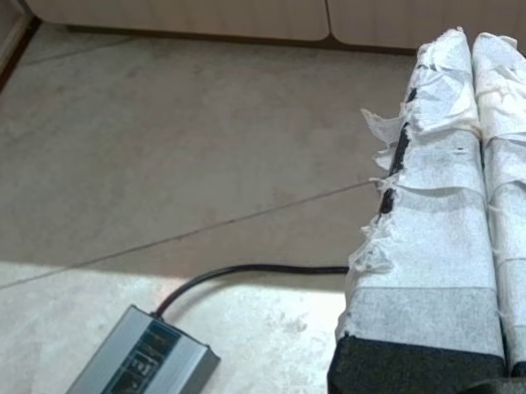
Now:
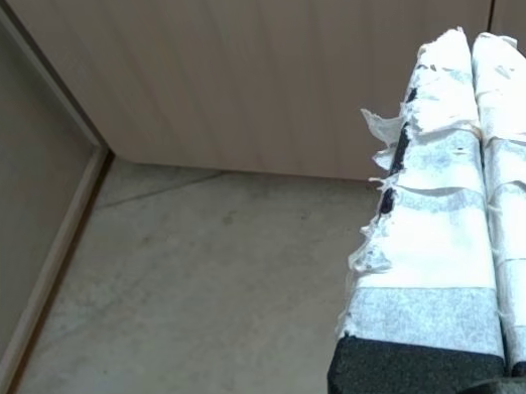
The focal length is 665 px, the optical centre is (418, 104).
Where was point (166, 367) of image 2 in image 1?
[67, 180]
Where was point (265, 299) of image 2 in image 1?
[156, 132]
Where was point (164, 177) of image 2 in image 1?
[81, 43]
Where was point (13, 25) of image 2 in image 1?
out of view
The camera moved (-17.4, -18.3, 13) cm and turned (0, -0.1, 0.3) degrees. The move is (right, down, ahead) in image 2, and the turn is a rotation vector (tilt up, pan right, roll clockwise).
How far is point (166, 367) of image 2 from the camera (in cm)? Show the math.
Match in image 1: (67, 180)
Lens distortion: small
Corrected for the turn = (67, 180) rotated by (0, 0.1, -0.3) degrees = (69, 182)
Disparity in y = 182 - 367 = -185 px
Pixels from centre = 182 - 104 = 78 px
Depth = (focal length * move down - pixels from centre * move ahead) / disparity = (665 * (-18.3) - 78 * 13) / (-185) = (-12169.5 - 1014) / (-185) = -13183.5 / (-185) = 71.3 cm
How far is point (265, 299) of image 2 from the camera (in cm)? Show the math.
Match in image 1: (156, 132)
Lens distortion: small
Corrected for the turn = (156, 132) rotated by (0, 0.1, -0.3) degrees = (157, 133)
Disparity in y = 133 - 299 = -166 px
Pixels from centre = 133 - 104 = 29 px
Depth = (focal length * move down - pixels from centre * move ahead) / disparity = (665 * (-18.3) - 29 * 13) / (-166) = (-12169.5 - 377) / (-166) = -12546.5 / (-166) = 75.6 cm
